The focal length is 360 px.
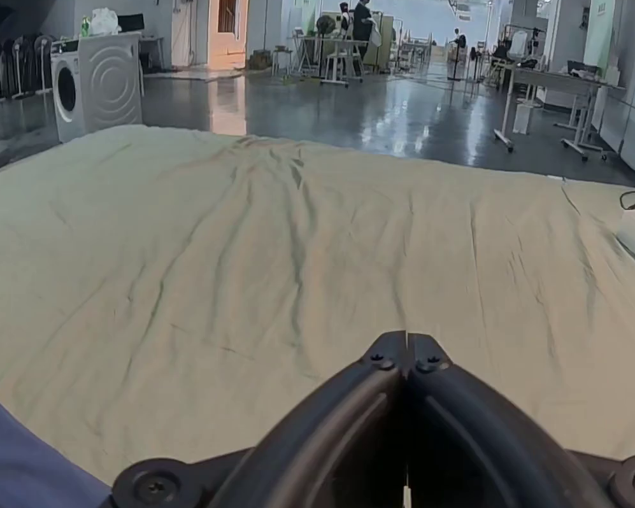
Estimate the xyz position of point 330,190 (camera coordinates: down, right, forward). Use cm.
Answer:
(-13.8, 2.8, 78.4)

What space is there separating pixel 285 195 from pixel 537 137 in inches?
138.48

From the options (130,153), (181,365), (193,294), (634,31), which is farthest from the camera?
(634,31)

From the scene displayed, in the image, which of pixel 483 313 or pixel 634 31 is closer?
pixel 483 313

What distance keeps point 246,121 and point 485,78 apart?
474.6 cm

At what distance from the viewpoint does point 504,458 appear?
55 millimetres

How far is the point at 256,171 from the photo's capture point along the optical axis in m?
0.88

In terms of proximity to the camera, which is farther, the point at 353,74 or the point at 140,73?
the point at 353,74

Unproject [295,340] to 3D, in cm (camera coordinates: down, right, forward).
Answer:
(10.3, -2.8, 43.1)

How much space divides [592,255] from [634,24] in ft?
12.09

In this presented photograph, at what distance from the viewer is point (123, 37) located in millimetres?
2249

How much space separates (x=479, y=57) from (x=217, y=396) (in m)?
6.86

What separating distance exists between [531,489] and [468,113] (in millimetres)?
4587

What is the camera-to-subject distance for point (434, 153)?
260.4 centimetres

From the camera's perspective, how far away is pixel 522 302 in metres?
0.46

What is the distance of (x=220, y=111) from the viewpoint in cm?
375.6

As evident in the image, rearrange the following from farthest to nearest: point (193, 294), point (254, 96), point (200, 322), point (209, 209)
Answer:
point (254, 96) → point (209, 209) → point (193, 294) → point (200, 322)

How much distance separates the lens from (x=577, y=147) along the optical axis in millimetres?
2741

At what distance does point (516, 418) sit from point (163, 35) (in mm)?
8370

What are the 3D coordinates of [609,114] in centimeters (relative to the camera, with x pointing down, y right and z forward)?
(-143.4, 315.9, 284.1)

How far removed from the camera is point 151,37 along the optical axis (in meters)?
6.30

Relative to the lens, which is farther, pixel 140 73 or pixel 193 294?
pixel 140 73

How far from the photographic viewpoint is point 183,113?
369.8 cm
